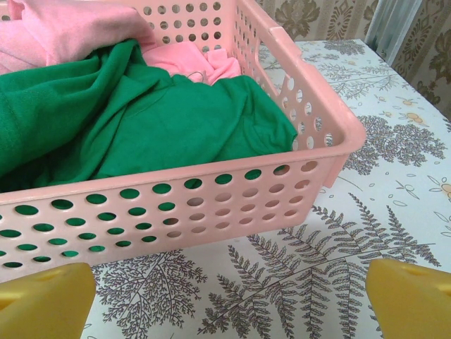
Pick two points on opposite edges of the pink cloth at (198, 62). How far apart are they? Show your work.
Real span ~ 10.3 cm
Edge pixels: (147, 51), (240, 71)
Span in the image = sqrt((240 - 147)**2 + (71 - 51)**2) = 95 px
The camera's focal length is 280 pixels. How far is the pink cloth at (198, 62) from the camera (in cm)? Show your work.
Distance = focal length * real span / span in the image = 280 * 10.3 / 95 = 30.4 cm
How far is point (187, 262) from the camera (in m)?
0.176
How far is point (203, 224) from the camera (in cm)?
16.2
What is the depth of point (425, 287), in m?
0.070
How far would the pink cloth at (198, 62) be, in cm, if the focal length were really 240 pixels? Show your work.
Distance = focal length * real span / span in the image = 240 * 10.3 / 95 = 26.0 cm
